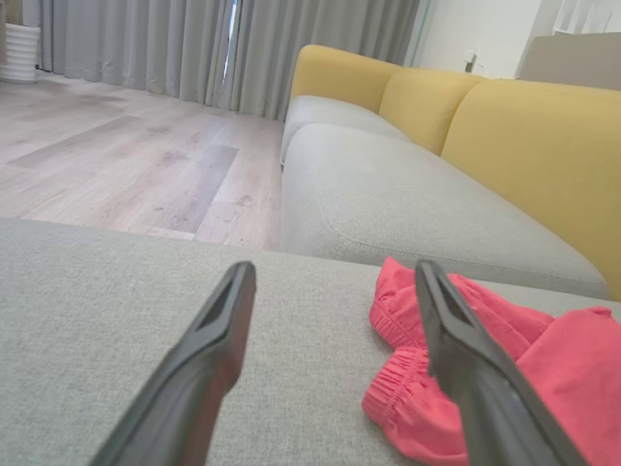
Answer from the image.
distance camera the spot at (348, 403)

9.3in

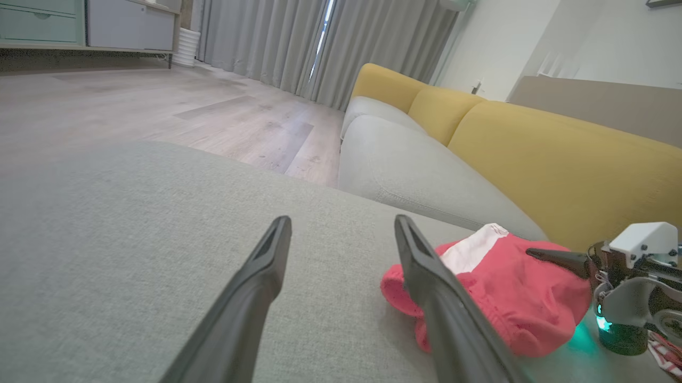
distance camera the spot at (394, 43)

125.3in

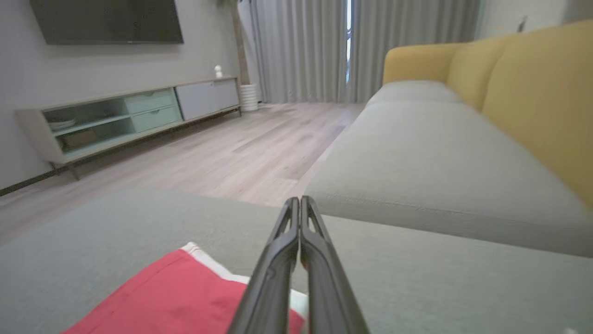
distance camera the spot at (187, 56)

98.5in

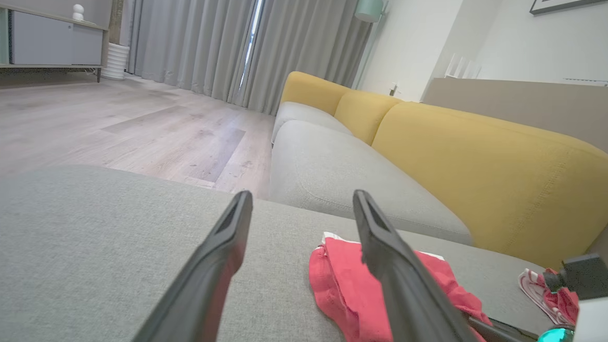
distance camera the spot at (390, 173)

37.2in

